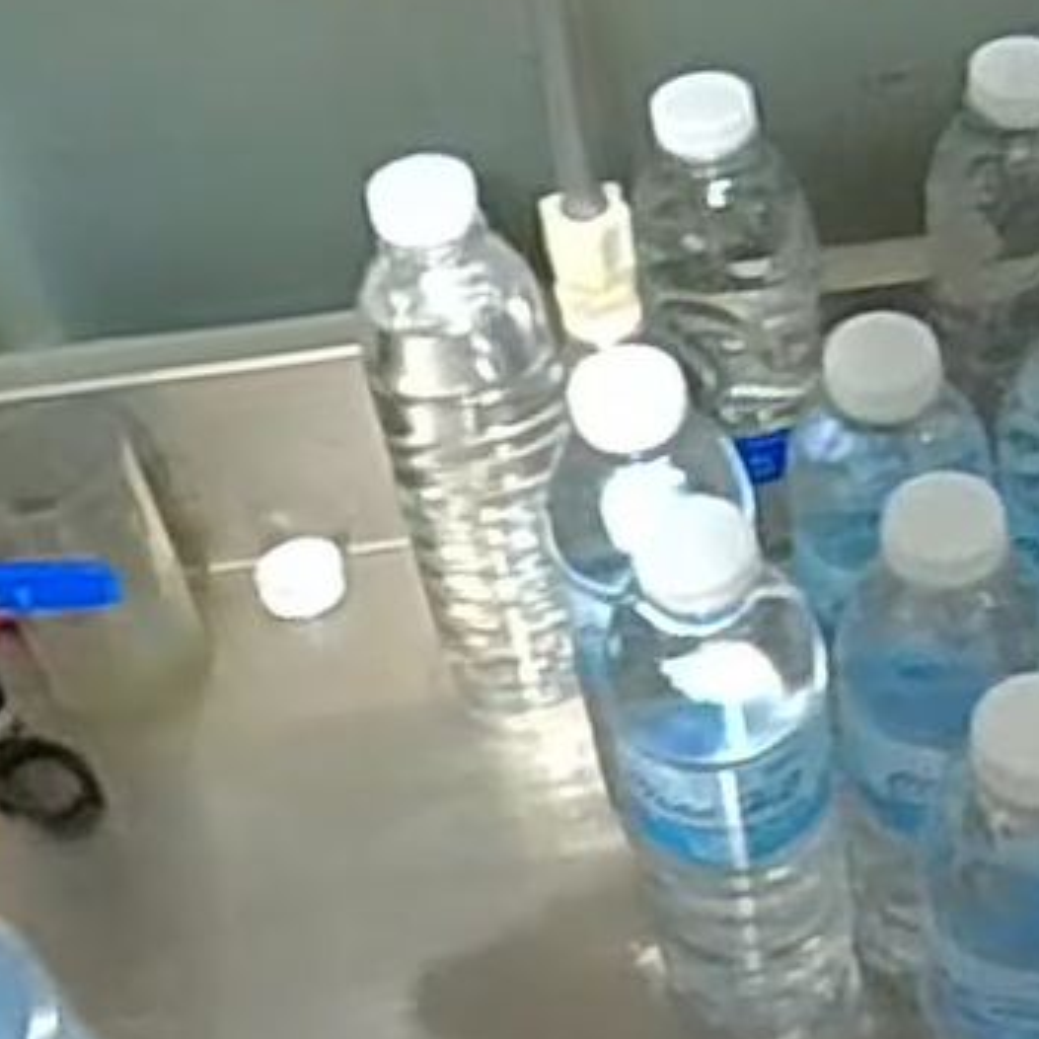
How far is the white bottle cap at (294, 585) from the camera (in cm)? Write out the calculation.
Opposite edges: (252, 580), (348, 581)
Actual span ≈ 3.6 cm
Span in pixels = √((348 − 252)² + (581 − 580)²) = 96 px
Focal length ≈ 2080 px
Distance from the camera = focal length × actual span ÷ span in pixels = 2080 × 3.6 ÷ 96 = 78.0 cm
